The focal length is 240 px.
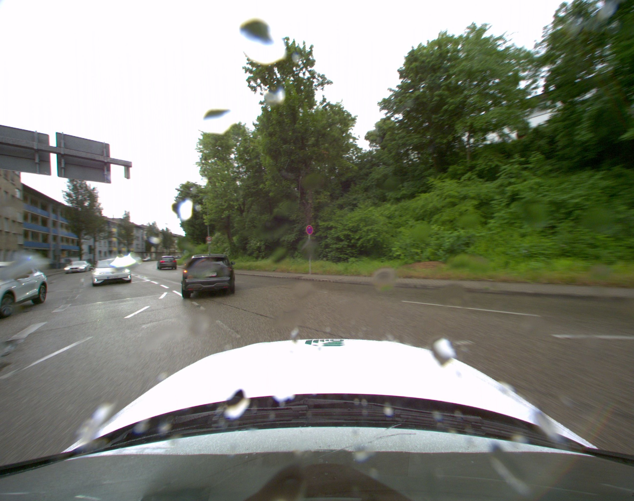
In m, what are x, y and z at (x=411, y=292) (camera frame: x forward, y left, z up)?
(8.47, -3.21, -1.54)

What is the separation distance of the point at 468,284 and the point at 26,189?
179 feet

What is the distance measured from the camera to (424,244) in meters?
15.8

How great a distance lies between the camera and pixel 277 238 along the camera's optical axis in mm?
25125

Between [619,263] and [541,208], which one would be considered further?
[541,208]

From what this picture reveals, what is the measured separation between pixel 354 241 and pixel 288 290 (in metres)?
8.12

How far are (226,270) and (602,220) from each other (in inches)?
649

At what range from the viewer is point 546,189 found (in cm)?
1219

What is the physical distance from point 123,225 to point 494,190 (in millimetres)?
82209

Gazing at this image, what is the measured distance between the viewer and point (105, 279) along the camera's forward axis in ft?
45.8

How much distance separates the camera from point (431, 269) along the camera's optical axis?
12207 mm

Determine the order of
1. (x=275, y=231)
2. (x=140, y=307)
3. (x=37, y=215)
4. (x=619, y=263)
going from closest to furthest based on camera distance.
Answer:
(x=140, y=307), (x=619, y=263), (x=275, y=231), (x=37, y=215)

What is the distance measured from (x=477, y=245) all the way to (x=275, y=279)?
461 inches

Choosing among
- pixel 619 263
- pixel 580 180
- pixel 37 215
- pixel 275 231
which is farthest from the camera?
pixel 37 215

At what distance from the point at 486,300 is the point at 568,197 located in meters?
9.40

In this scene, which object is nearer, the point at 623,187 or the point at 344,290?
the point at 344,290

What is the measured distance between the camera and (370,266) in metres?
14.5

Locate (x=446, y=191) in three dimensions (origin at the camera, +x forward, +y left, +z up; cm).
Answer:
(1643, -868, 394)

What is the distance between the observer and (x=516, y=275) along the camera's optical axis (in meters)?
9.36

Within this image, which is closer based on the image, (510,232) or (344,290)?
(344,290)

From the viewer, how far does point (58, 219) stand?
144 feet

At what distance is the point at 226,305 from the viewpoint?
812cm

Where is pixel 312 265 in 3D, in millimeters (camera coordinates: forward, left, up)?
(17448, 664, -1172)
